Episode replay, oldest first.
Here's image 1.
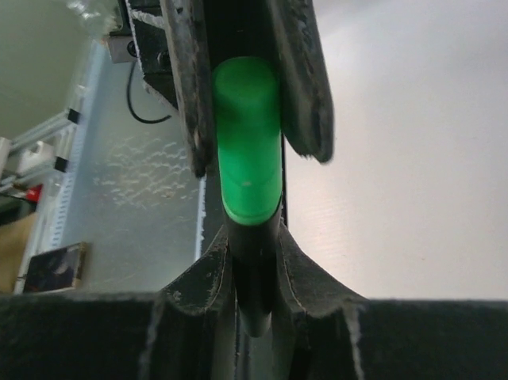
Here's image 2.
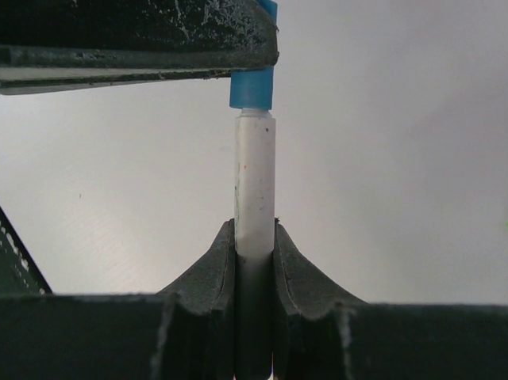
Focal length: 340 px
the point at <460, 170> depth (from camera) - 12 inches
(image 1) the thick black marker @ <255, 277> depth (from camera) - 5 inches
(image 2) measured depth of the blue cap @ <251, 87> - 4 inches
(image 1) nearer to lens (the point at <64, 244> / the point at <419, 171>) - the point at <419, 171>
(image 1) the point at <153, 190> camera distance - 21 inches
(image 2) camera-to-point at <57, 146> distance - 13 inches
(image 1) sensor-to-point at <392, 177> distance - 14 inches
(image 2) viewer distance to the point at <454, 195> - 12 inches
